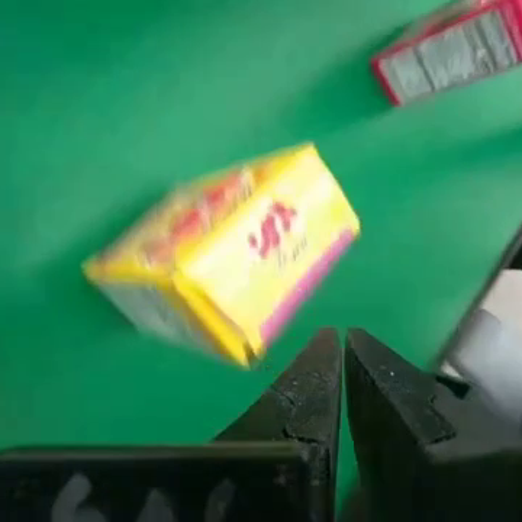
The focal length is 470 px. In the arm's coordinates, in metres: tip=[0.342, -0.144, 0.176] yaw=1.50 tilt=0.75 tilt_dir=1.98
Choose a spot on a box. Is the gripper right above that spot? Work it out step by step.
Box: pixel (216, 266)
Spot straight below the gripper: (230, 323)
Offset right in the image ≈ -0.004 m
Offset up in the image ≈ 0.018 m
Image right, in the arm's axes = (cos(yaw), sin(yaw)) = (cos(1.50), sin(1.50)) = (0.071, 0.997)
Image up, in the arm's axes = (-sin(yaw), cos(yaw)) = (-0.997, 0.071)
Move = offset right · image right + offset up · image up = -0.004 · (0.071, 0.997) + 0.018 · (-0.997, 0.071) = (-0.018, -0.003) m
Goal = tip + move = (0.342, -0.144) + (-0.018, -0.003) = (0.324, -0.147) m
Length of the move = √((-0.018)² + (-0.003)²) = 0.018 m
Lined up (within 0.02 m)? 0.018 < 0.02, so yes
